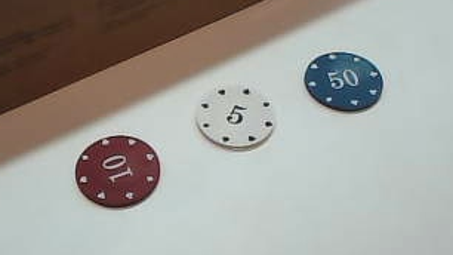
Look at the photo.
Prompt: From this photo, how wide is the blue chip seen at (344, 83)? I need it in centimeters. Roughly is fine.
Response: 4 cm

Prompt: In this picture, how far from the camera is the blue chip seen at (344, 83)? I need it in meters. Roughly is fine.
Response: 0.33 m

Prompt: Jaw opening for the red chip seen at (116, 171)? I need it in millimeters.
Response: 38 mm

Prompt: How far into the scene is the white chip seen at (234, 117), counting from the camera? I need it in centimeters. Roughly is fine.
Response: 32 cm

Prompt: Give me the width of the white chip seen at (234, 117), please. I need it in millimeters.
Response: 37 mm

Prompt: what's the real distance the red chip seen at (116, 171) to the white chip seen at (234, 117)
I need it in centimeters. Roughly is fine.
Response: 6 cm

